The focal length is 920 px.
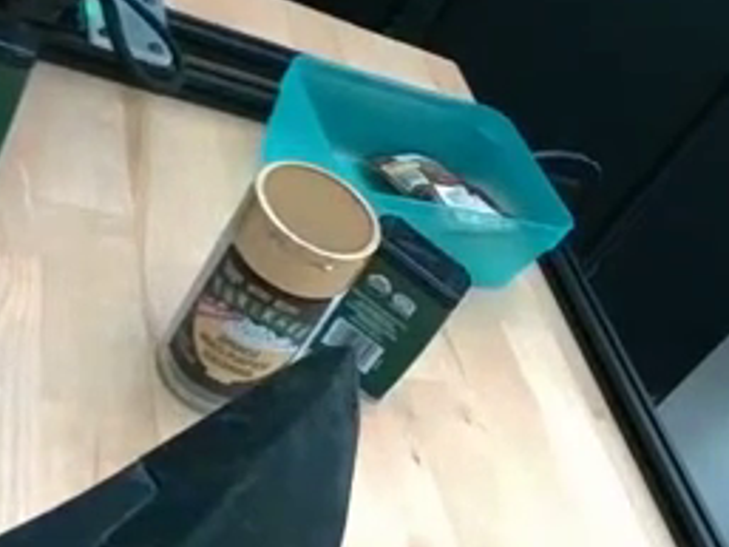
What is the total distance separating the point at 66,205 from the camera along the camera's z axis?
0.48 metres

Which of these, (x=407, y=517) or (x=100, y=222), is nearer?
(x=407, y=517)

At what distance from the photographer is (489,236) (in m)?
0.57

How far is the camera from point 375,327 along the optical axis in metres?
0.47

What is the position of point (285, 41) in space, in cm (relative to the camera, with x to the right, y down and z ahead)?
(-5.9, -18.0, 71.3)

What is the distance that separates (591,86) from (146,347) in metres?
1.14

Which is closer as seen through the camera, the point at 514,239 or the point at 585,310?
the point at 514,239

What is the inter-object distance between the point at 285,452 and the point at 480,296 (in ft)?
1.73

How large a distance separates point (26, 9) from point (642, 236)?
1.36 metres

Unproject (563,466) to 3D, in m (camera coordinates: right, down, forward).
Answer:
(0.116, 0.111, 0.524)

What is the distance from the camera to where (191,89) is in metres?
0.59

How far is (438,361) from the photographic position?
0.54 meters

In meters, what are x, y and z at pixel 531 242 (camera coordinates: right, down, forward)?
(0.109, -0.020, 0.582)

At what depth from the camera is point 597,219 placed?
5.352 feet

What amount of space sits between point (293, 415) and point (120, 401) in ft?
1.13

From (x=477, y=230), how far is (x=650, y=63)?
3.232 feet

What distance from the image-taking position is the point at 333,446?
0.10 m

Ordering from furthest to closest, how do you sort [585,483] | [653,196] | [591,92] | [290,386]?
1. [653,196]
2. [591,92]
3. [585,483]
4. [290,386]

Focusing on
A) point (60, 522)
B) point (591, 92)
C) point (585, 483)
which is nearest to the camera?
point (60, 522)

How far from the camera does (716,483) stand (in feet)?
6.84

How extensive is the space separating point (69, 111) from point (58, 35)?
0.05 meters

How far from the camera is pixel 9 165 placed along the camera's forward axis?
48.2 centimetres

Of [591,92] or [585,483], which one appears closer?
[585,483]
